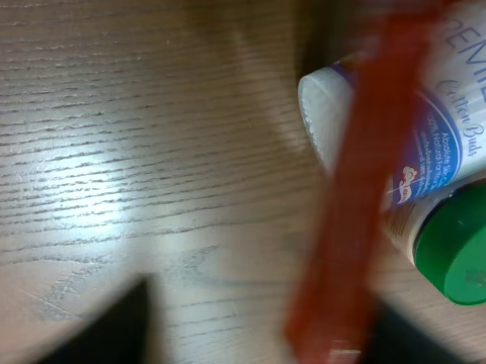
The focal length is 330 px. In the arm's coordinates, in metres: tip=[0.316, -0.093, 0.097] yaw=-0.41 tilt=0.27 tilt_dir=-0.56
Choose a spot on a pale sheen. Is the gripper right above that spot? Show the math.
Pale sheen: at (116, 173)
Going straight down, the gripper lands at: (194, 157)
Gap right in the image ≈ -0.045 m
Gap up in the image ≈ -0.005 m
Image right, in the arm's axes = (cos(yaw), sin(yaw)) = (cos(-0.41), sin(-0.41)) = (0.917, -0.399)
Image up, in the arm's axes = (-sin(yaw), cos(yaw)) = (0.399, 0.917)
Move = gap right × image right + gap up × image up = -0.045 × (0.917, -0.399) + (-0.005) × (0.399, 0.917) = (-0.043, 0.013) m
Target = tip + move = (0.316, -0.093) + (-0.043, 0.013) = (0.273, -0.080) m
Distance to move = √((-0.043)² + 0.013²) = 0.045 m
Lined up (within 0.02 m)? 0.045 ≥ 0.02, so no
